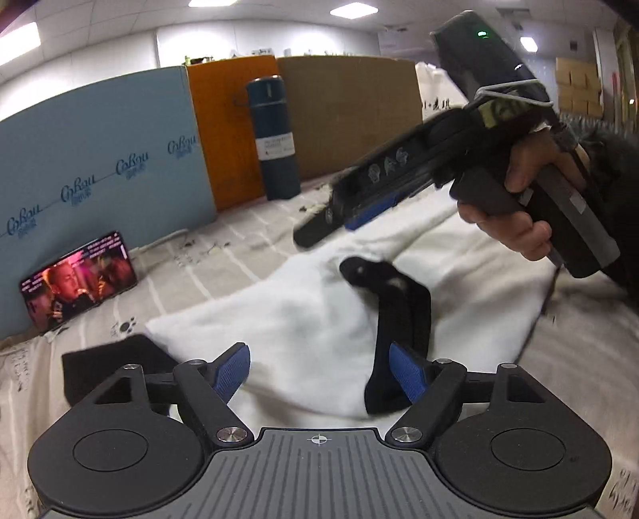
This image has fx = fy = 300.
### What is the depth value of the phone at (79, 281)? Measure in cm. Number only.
25.7

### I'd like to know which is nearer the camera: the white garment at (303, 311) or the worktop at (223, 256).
white garment

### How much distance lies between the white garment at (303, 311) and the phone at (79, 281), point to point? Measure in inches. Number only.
10.6

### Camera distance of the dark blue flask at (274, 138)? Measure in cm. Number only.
44.7

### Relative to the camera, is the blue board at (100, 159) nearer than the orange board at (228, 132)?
Yes.

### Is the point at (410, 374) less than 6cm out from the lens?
No.

